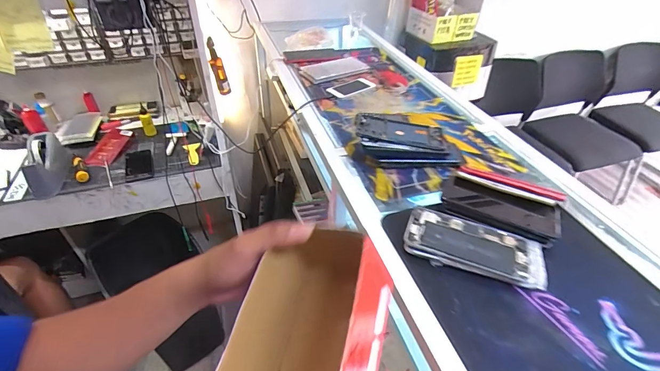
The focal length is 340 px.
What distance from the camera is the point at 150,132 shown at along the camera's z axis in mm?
1184

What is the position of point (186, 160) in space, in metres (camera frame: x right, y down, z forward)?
(-0.442, -0.077, 1.060)

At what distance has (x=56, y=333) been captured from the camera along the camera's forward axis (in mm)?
340

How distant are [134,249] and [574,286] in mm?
1463

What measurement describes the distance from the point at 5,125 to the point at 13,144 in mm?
77

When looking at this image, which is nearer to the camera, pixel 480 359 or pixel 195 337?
pixel 480 359

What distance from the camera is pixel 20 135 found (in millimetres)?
1122

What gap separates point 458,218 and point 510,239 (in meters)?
0.07

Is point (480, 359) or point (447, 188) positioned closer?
point (480, 359)

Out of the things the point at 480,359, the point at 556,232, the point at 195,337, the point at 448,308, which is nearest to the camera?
the point at 480,359

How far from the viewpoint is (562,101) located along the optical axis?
218.1 centimetres

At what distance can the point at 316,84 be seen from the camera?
862 mm

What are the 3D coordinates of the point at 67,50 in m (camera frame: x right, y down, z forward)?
(-0.802, -0.412, 1.050)

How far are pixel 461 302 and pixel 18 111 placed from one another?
140.5 centimetres

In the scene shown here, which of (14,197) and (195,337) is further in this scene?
(195,337)

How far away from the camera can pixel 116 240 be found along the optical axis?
1380mm

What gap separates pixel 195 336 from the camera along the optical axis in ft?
3.72

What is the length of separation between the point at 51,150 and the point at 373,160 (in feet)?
3.26

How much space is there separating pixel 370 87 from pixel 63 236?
4.540ft

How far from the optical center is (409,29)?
1.39 meters

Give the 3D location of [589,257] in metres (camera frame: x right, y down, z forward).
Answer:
(0.353, 0.098, 0.466)

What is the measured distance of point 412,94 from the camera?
85.7 centimetres

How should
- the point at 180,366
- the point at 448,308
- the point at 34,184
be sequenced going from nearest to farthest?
1. the point at 448,308
2. the point at 34,184
3. the point at 180,366
